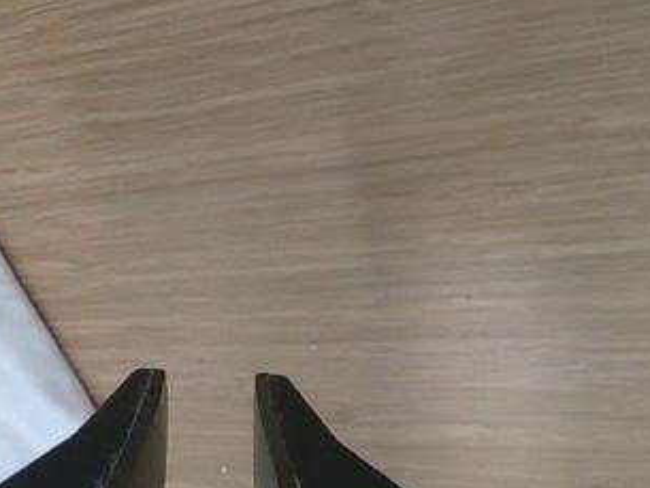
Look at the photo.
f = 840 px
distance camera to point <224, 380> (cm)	28.0
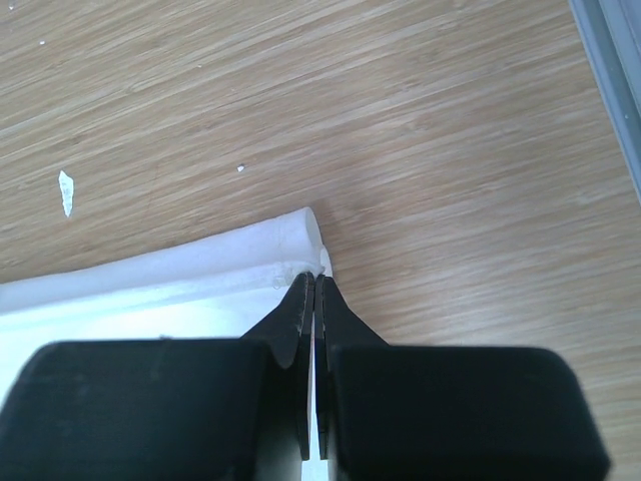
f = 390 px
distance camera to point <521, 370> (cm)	3.4
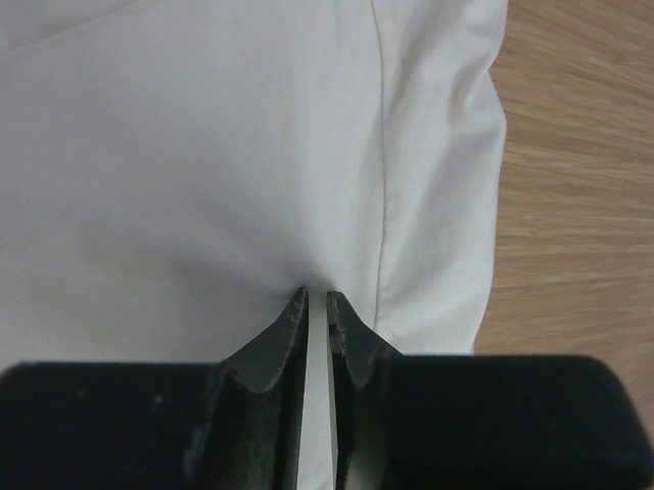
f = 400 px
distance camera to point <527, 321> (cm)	22.2
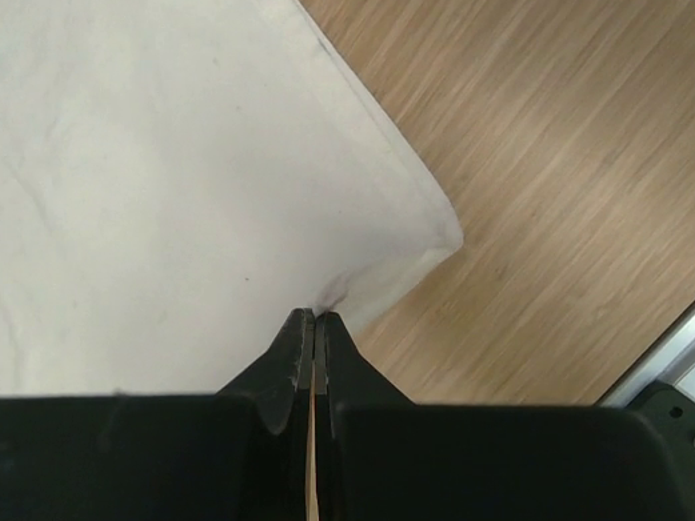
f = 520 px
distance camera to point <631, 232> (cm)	28.9
